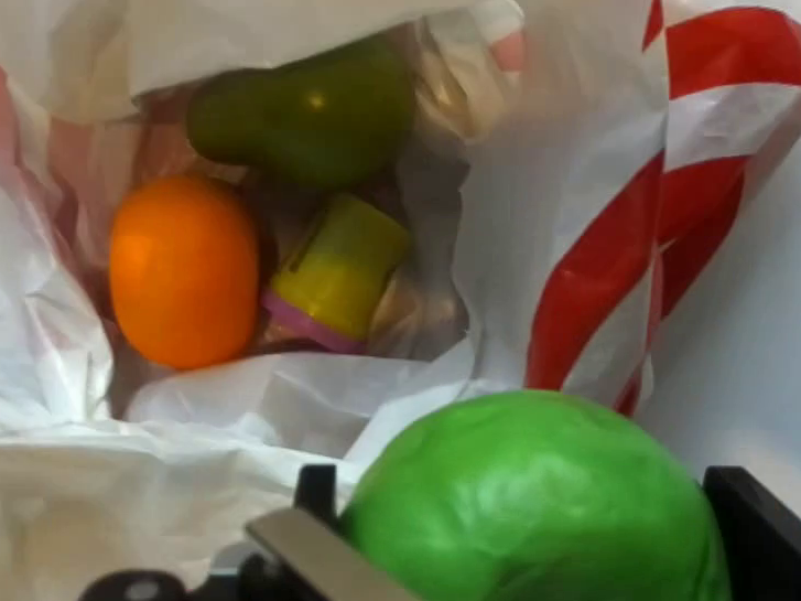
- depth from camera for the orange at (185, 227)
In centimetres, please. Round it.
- 32 cm
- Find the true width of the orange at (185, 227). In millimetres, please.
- 60 mm
